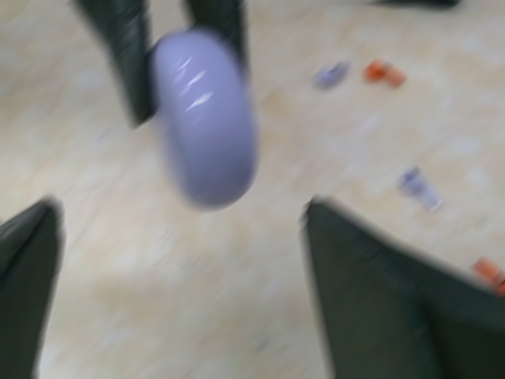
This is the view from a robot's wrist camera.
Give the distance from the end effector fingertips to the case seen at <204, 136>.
3.2 cm
